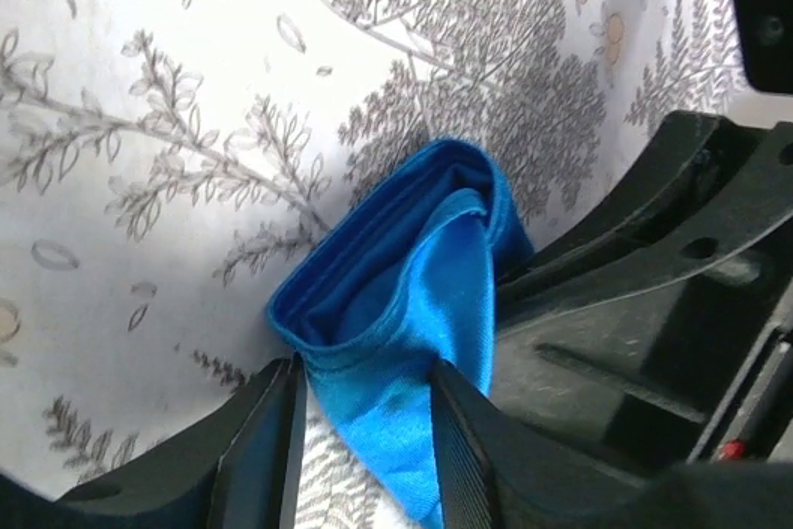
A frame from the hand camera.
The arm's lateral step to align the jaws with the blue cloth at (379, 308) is 0.4 centimeters to the right.
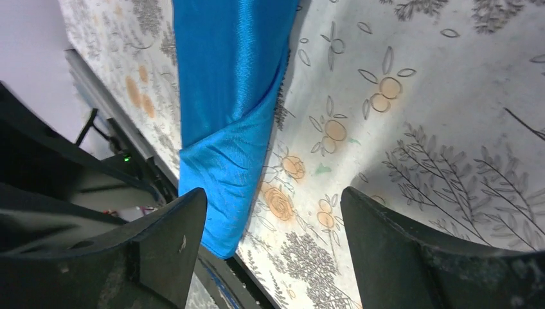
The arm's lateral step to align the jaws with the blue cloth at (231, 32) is 2.0 centimeters to the left.
